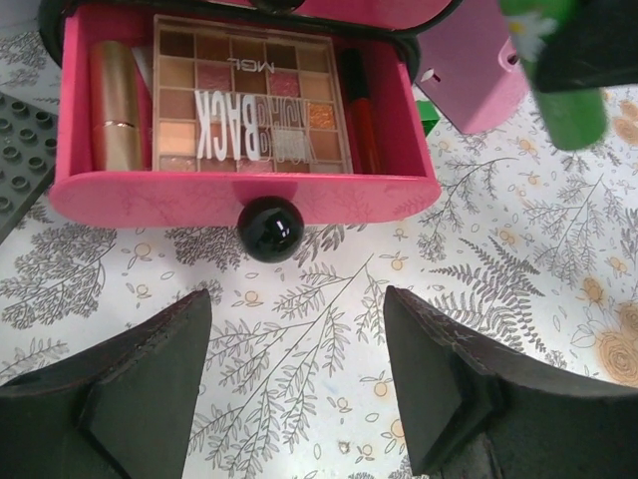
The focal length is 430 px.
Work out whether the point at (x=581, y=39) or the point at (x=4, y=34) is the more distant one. the point at (x=4, y=34)
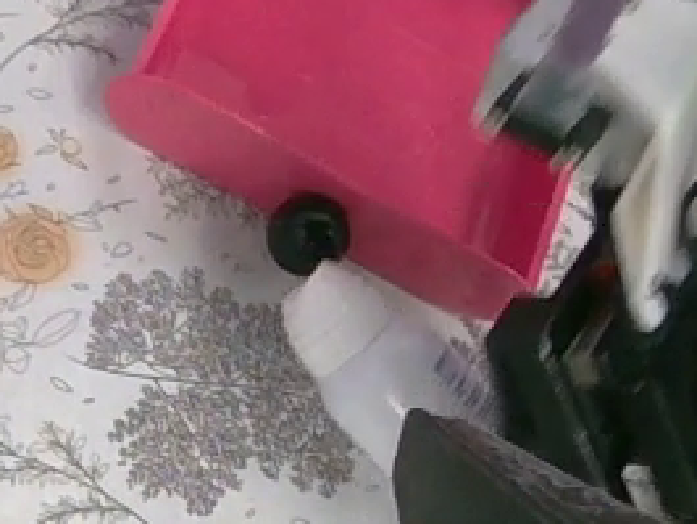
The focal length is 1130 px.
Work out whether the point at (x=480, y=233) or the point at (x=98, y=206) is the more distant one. the point at (x=480, y=233)
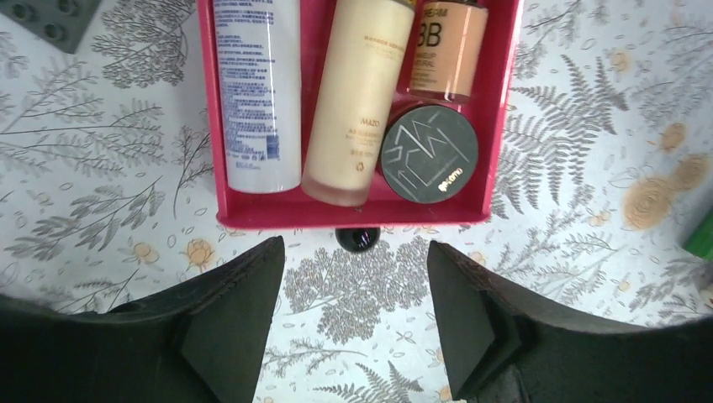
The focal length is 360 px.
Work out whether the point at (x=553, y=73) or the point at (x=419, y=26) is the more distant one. the point at (x=553, y=73)
